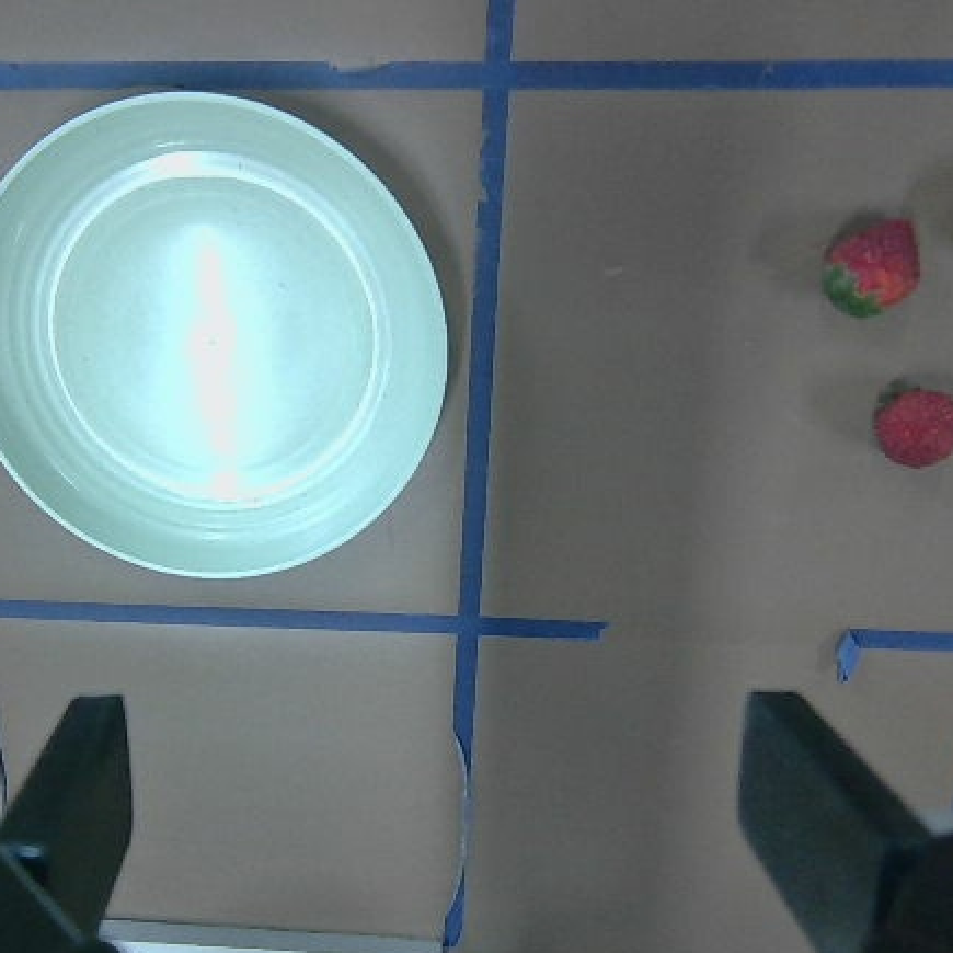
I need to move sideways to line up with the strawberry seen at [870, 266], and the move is 171mm right.
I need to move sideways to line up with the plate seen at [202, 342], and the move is 82mm left.
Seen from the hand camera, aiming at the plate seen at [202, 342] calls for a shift up.
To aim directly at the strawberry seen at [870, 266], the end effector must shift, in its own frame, up.
